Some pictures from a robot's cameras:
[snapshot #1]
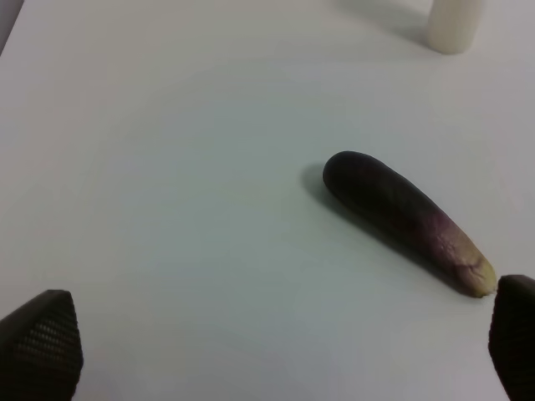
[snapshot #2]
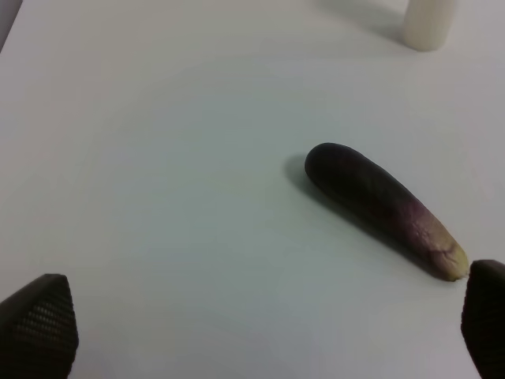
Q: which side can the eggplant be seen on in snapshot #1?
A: Right
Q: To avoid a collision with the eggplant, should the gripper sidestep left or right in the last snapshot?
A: Left
